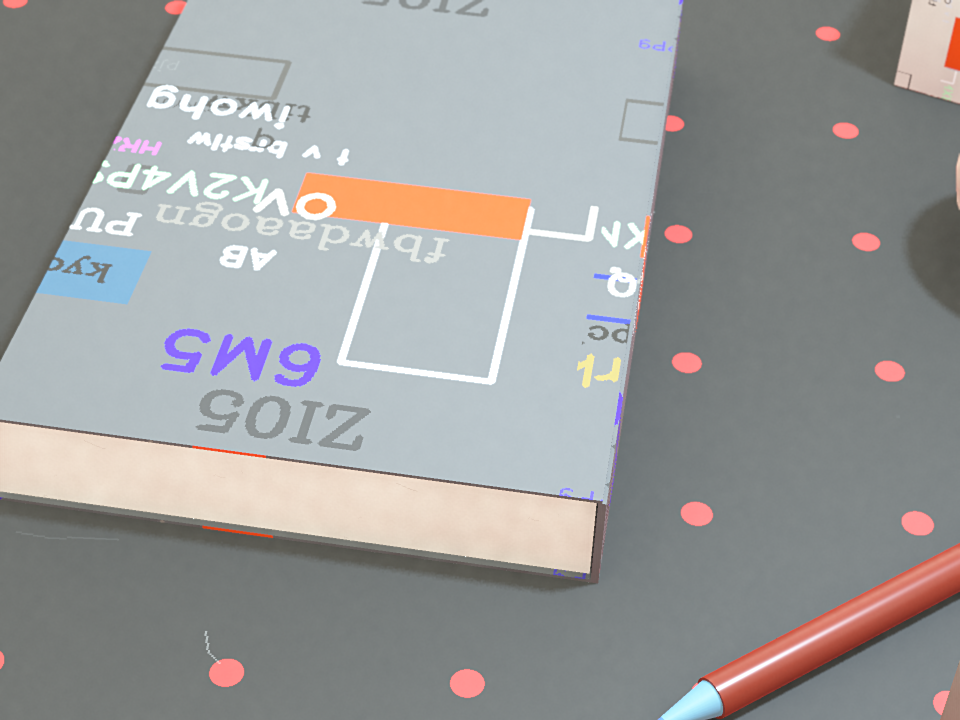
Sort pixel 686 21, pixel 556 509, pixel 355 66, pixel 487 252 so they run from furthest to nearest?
pixel 686 21, pixel 355 66, pixel 487 252, pixel 556 509

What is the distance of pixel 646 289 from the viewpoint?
0.542 metres

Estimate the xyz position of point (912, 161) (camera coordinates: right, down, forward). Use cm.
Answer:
(14.0, -6.4, 59.1)

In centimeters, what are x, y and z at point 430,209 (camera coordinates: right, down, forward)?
(-1.4, -4.3, 51.8)

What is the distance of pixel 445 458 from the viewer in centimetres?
44.7

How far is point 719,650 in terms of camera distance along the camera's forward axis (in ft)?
1.459

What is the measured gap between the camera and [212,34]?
1.904 feet

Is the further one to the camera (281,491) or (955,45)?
(955,45)

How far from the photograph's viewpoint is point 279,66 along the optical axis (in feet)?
1.865

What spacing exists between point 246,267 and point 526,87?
118 mm

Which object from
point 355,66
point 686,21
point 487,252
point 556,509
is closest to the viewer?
point 556,509

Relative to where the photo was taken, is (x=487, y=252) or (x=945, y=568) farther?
(x=487, y=252)

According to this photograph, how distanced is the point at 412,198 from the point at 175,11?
171 millimetres

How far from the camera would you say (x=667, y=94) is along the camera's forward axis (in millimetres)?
564

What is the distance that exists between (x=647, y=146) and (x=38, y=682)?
0.774ft

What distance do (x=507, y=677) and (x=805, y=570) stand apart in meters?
0.084

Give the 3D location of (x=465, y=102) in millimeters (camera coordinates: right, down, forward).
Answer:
(-4, -79, 557)

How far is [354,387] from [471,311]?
0.042 meters

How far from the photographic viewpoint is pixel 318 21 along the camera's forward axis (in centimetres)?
58.7

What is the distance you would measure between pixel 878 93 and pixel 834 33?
38 mm

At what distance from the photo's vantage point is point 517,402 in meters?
0.462

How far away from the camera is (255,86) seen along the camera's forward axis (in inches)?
22.06
